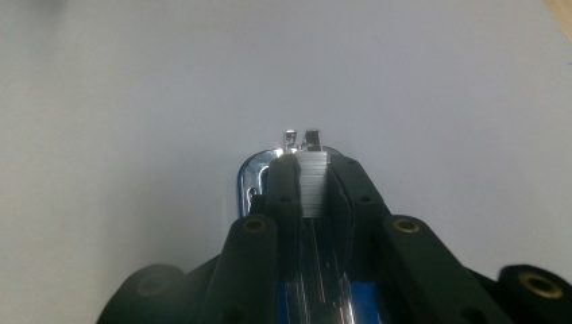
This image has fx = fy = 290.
The chrome nose seen at (313, 142) has a depth from the camera of 101 millimeters.
From the look of it, the spot at (317, 203) is 97 millimeters from the camera.
Out of the spot at (350, 303) and the spot at (219, 50), closest to the camera is the spot at (350, 303).
The range from the camera to the spot at (181, 240) is 138 millimeters.
Subtracting the depth of the spot at (250, 238) from that of the spot at (367, 76) gives 118 millimeters.
The camera sees the spot at (352, 207) at a depth of 74 millimeters.
The chrome nose seen at (313, 142) and the spot at (250, 238) sit about 46 millimeters from each other.
